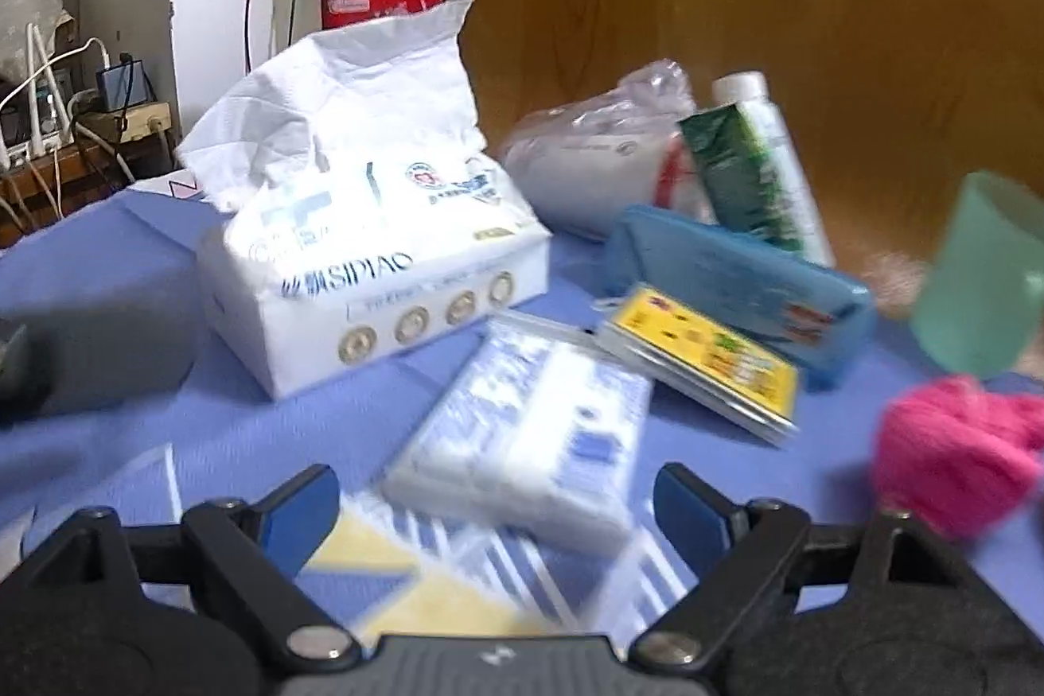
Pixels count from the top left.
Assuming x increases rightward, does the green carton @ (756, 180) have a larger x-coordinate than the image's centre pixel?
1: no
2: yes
2
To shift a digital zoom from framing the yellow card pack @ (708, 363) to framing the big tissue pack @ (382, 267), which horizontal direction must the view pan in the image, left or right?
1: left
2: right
1
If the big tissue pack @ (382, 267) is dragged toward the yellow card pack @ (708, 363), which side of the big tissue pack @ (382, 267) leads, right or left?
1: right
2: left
1
